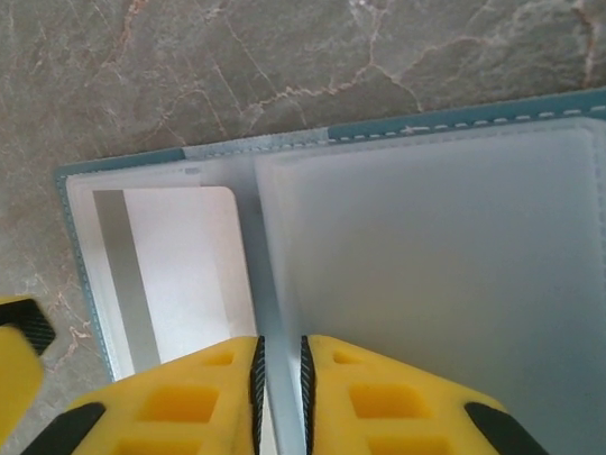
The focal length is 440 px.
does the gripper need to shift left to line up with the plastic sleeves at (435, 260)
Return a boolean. False
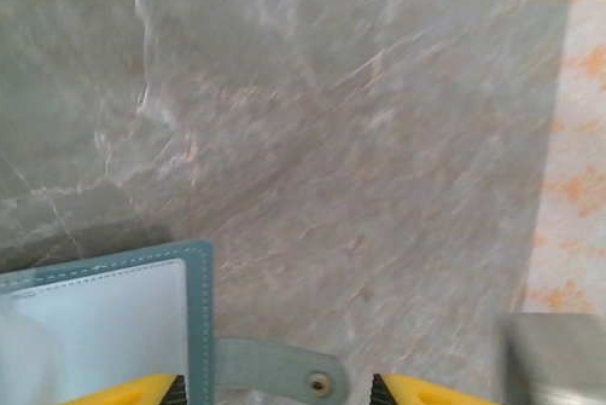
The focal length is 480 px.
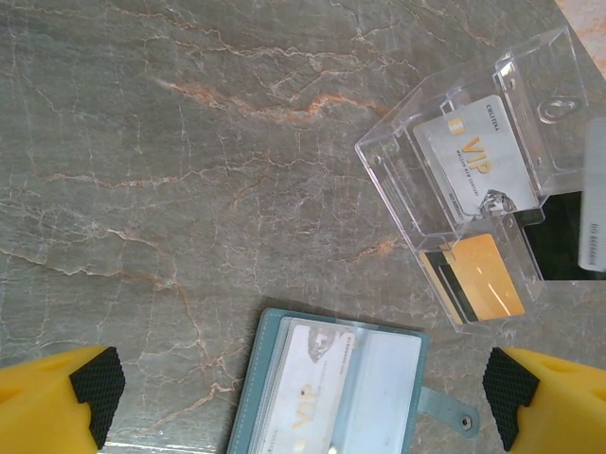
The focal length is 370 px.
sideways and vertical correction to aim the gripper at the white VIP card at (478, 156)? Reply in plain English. Correction is 11.7 cm right and 0.7 cm up.
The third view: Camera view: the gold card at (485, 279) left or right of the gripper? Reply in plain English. Pretty sure it's right.
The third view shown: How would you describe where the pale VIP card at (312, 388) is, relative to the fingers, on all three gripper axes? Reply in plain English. I'd say 0.6 cm right, 12.0 cm down and 9.7 cm forward.
